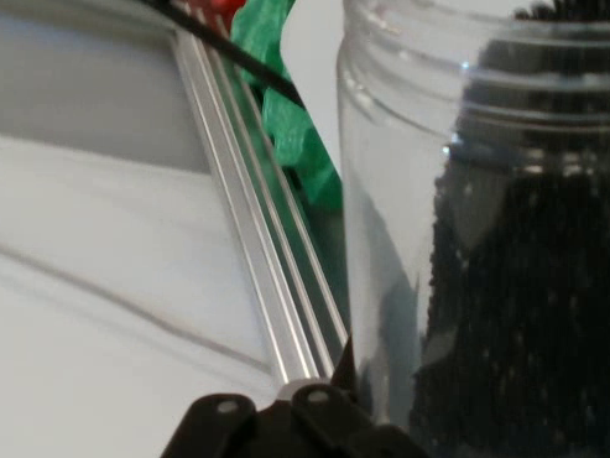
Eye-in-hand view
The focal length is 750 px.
Q1. What's the range from the camera to pixel (207, 32)? (Unit: millimeters) No need to be exact. Reply in plain English.
A1. Roughly 717 millimetres.

Q2. What's the distance to pixel (254, 232) from the camera position? (Unit: millimeters) No need to be exact. Reply in plain English.
A2. It's roughly 770 millimetres from the lens.

Q3. what is distance of pixel (338, 180) to the camera
(Unit: millimeters) No need to be exact. Reply in plain English.
A3. I'd estimate 821 millimetres.

